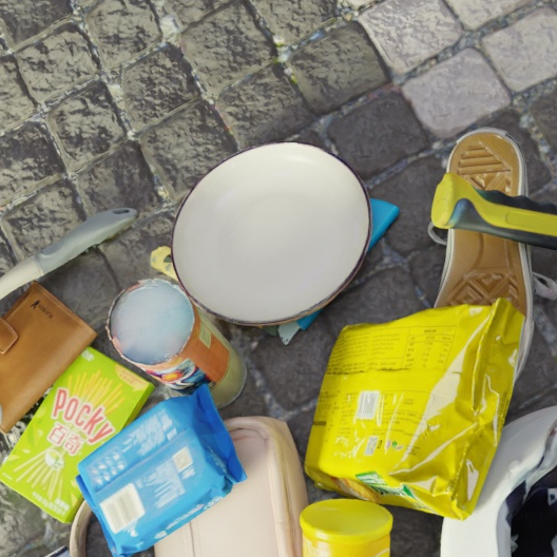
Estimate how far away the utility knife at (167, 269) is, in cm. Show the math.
Edges: (151, 252), (277, 335)
True size parallel to the image plane ≈ 14.6 cm
Apparent size = √((277 - 151)² + (335 - 252)²) = 151 px
Focal length ≈ 970 px
Depth = focal length · true size / apparent size = 970 · 14.6 / 151 = 93.8 cm
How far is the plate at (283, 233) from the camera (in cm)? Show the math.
Edges: (172, 235), (371, 233)
True size parallel to the image plane ≈ 18.7 cm
Apparent size = √((371 - 172)² + (235 - 233)²) = 199 px
Depth = focal length · true size / apparent size = 970 · 18.7 / 199 = 91.2 cm
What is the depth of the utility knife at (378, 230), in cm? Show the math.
Edges: (389, 202), (281, 342)
True size parallel to the image plane ≈ 16.6 cm
Apparent size = √((389 - 281)² + (342 - 202)²) = 177 px
Depth = focal length · true size / apparent size = 970 · 16.6 / 177 = 91.0 cm
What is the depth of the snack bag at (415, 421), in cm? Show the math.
Edges: (498, 298), (447, 518)
True size parallel to the image plane ≈ 17.9 cm
Apparent size = √((498 - 447)² + (518 - 298)²) = 226 px
Depth = focal length · true size / apparent size = 970 · 17.9 / 226 = 76.8 cm
